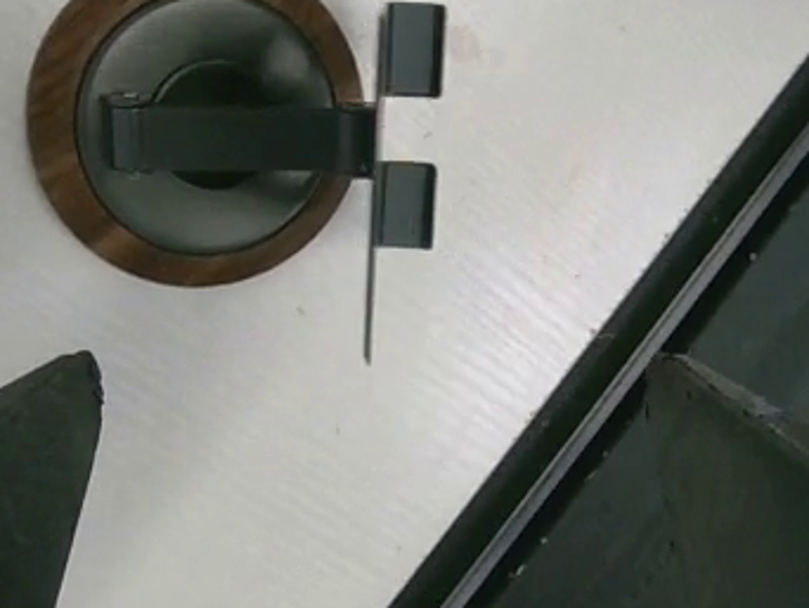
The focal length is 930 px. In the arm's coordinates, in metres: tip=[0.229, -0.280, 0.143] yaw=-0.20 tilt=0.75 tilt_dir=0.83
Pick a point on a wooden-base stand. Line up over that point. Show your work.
Wooden-base stand: pixel (190, 112)
Spot straight below the gripper: (187, 225)
Offset right in the picture ≈ -0.002 m
Offset up in the picture ≈ 0.032 m
Picture right, in the arm's axes = (cos(yaw), sin(yaw)) = (cos(-0.20), sin(-0.20)) = (0.980, -0.199)
Picture up, in the arm's axes = (-sin(yaw), cos(yaw)) = (0.199, 0.980)
Move = offset right * picture right + offset up * picture up = -0.002 * (0.980, -0.199) + 0.032 * (0.199, 0.980) = (0.004, 0.032) m
Goal = tip + move = (0.229, -0.280) + (0.004, 0.032) = (0.233, -0.248) m
Length of the move = sqrt(0.004^2 + 0.032^2) = 0.032 m
Lined up already (within 0.02 m)? 0.032 >= 0.02, so no
